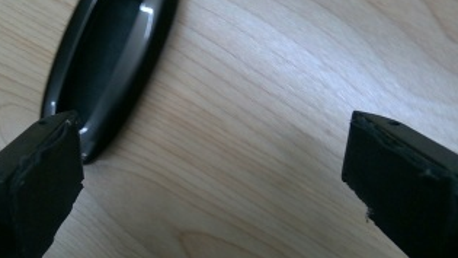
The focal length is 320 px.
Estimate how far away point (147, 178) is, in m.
0.13
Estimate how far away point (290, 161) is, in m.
0.12
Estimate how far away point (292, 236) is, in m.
0.12
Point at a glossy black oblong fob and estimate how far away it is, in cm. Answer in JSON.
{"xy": [115, 37], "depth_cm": 12.1}
